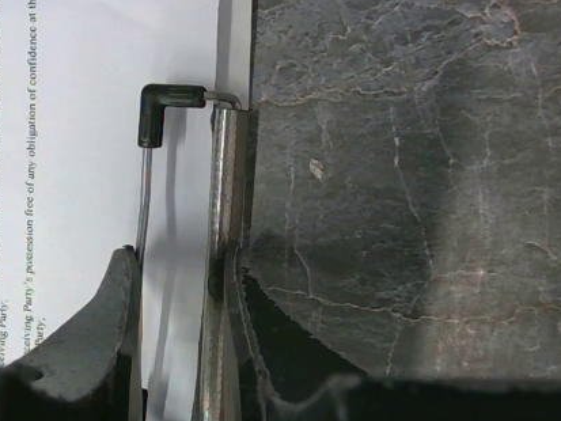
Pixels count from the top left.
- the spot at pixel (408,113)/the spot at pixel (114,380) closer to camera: the spot at pixel (114,380)
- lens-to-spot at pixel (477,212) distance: 5.8 in
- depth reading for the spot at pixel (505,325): 5.8 in
